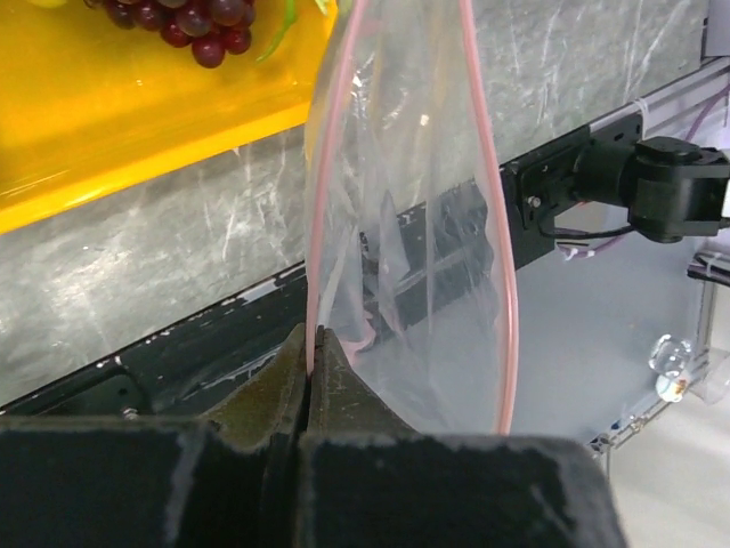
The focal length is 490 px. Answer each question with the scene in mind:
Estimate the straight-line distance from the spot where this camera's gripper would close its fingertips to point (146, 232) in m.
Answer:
0.248

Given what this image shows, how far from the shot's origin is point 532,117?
511mm

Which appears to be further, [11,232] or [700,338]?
[700,338]

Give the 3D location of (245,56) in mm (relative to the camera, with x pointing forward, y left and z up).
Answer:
(345, 85, 154)

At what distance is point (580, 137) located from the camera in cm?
54.8

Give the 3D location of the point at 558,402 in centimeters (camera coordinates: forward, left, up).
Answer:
(70.7, -27.2, -18.1)

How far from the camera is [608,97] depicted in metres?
0.566

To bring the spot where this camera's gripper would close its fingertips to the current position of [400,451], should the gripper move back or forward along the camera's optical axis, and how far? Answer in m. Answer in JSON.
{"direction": "back", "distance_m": 0.115}

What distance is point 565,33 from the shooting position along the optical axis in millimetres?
500

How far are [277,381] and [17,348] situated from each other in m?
0.319

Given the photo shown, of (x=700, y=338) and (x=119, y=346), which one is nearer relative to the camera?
(x=119, y=346)

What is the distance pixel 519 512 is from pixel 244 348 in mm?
403

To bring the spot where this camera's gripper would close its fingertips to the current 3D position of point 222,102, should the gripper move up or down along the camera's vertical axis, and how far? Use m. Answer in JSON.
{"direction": "up", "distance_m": 0.141}

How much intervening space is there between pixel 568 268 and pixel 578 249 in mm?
26

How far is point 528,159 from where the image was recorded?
0.521 meters

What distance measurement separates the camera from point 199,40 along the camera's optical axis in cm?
28.5

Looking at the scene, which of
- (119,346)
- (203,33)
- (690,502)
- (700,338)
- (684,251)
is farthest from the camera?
(690,502)

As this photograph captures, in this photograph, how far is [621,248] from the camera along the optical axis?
0.667 meters

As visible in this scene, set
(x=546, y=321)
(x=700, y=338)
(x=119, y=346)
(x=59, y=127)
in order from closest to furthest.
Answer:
(x=59, y=127), (x=119, y=346), (x=546, y=321), (x=700, y=338)

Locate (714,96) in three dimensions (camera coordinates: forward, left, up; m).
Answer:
(0.664, -0.456, 0.232)

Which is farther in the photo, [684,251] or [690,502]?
[690,502]

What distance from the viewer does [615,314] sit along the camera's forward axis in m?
0.712

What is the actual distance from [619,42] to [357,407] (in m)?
0.605

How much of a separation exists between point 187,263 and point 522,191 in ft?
1.133

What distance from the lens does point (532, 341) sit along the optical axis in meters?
0.627

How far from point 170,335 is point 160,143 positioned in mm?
153

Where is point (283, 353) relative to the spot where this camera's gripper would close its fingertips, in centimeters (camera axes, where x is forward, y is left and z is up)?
(-3.3, 0.5, 0.0)
